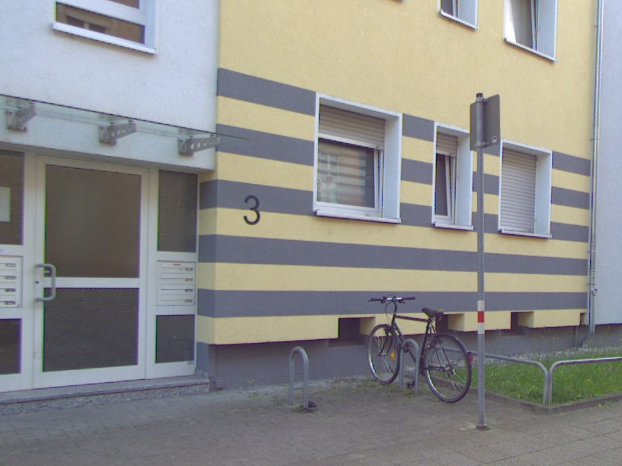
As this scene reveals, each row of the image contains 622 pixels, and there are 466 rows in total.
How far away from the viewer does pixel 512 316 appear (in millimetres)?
9876

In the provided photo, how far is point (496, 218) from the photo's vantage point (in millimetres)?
9036

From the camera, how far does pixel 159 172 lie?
692 cm

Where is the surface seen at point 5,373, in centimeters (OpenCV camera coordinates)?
(-273, 125, 617)

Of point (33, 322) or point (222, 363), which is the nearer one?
point (33, 322)

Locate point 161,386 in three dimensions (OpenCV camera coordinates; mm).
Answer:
(-1458, 1479, 6498)

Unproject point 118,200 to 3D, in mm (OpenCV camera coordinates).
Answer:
(-2350, -367, 8413)

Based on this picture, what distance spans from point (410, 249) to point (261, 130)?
8.00 feet

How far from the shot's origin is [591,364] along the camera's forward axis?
7.62m

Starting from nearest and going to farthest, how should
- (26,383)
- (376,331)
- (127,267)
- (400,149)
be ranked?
(26,383), (127,267), (376,331), (400,149)

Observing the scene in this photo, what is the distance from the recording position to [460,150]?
29.6ft

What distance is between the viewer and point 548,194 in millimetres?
9833

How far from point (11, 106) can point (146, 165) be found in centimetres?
134

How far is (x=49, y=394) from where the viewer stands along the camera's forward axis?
5992 mm

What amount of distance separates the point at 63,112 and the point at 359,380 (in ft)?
13.2

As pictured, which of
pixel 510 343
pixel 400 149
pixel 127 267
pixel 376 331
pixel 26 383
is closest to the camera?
pixel 26 383

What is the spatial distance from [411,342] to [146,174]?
10.8ft

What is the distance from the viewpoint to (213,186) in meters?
6.89

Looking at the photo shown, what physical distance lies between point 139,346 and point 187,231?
49.5 inches

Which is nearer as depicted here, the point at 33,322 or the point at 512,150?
the point at 33,322

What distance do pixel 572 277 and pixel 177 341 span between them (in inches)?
258

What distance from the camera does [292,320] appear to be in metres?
7.22

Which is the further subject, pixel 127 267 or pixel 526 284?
pixel 526 284
